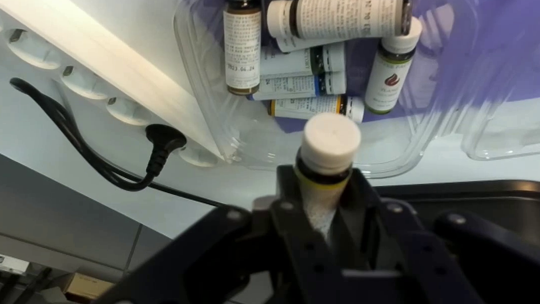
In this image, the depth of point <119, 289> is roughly 0.086 metres.
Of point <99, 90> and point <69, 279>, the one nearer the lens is point <99, 90>.
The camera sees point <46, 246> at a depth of 1.138 metres.
